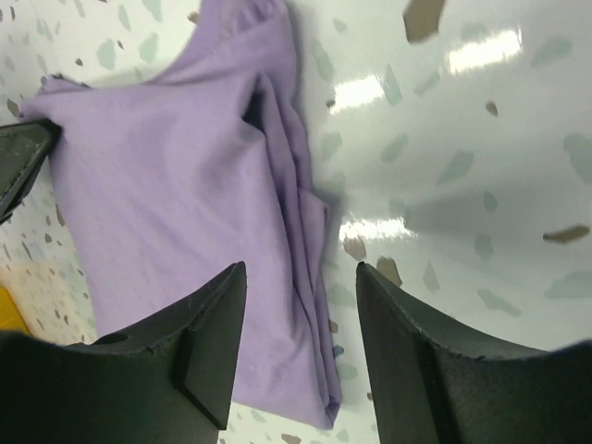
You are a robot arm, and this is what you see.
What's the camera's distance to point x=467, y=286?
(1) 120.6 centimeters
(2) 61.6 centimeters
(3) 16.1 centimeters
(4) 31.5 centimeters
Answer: 3
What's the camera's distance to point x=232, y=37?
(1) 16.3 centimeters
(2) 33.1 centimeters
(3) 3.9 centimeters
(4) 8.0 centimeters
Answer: 1
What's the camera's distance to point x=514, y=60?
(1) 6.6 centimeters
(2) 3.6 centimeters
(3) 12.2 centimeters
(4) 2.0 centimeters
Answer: 3
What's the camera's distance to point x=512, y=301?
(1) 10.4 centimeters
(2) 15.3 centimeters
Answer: 2
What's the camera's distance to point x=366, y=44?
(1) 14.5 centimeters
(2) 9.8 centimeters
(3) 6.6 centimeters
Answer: 1
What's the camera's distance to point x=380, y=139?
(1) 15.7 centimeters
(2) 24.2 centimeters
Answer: 1
